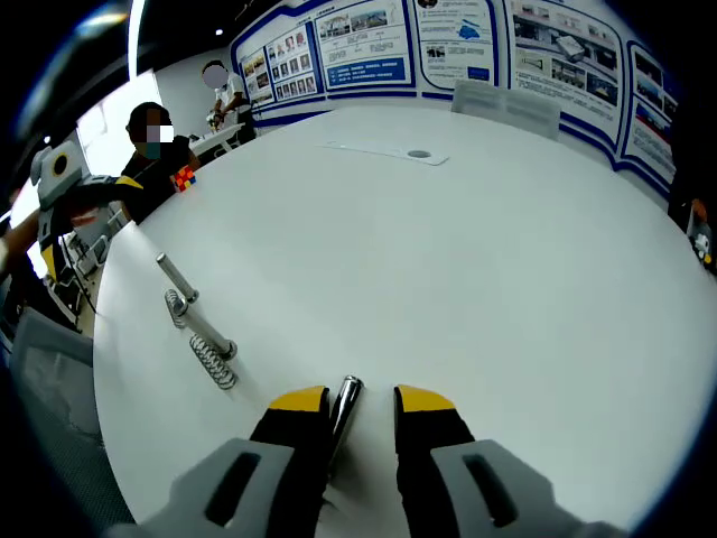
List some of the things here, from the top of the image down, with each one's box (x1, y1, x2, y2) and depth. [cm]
gray mesh chair: [451, 80, 561, 140]; 63.3 cm
white plastic strip: [319, 141, 449, 166]; 34.5 cm
colorful puzzle cube: [173, 166, 196, 192]; 45.5 cm
shiny metal rod: [156, 252, 199, 303]; 18.5 cm
metal spring: [165, 289, 186, 328]; 18.3 cm
shiny metal rod: [174, 298, 236, 361]; 10.6 cm
metal spring: [189, 334, 236, 390]; 13.5 cm
shiny metal rod: [329, 375, 363, 466]; 11.5 cm

